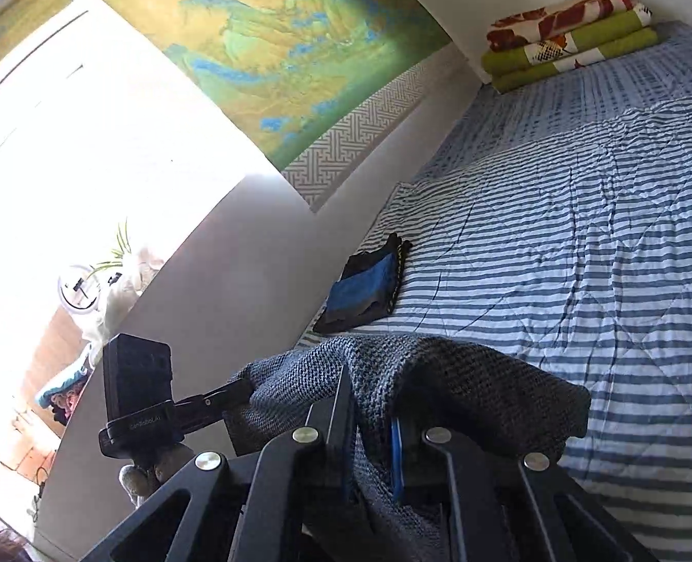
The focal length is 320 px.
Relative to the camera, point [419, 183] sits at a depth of 106.2 centimetres.
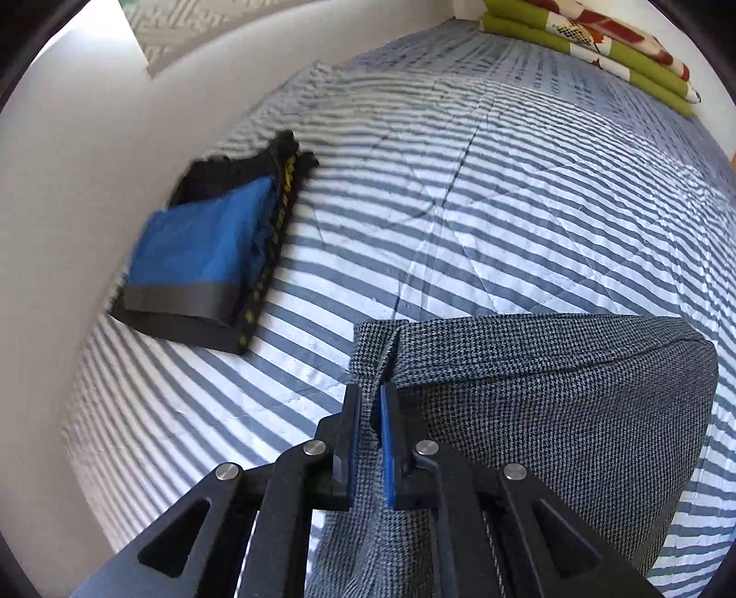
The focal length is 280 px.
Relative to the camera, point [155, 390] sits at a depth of 23.4 centimetres.
